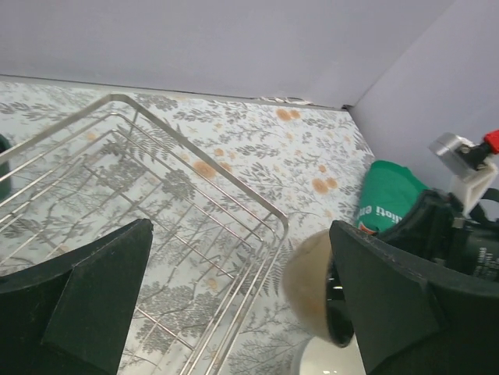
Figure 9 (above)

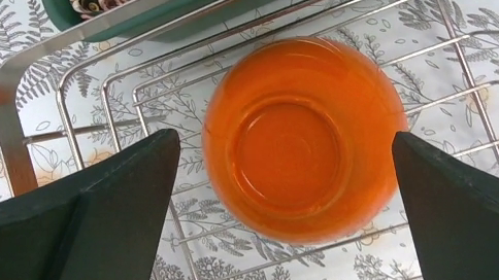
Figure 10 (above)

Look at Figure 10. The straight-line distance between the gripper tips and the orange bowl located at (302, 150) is 0.03 m.
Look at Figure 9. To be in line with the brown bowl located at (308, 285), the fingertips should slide 0.06 m to the right.
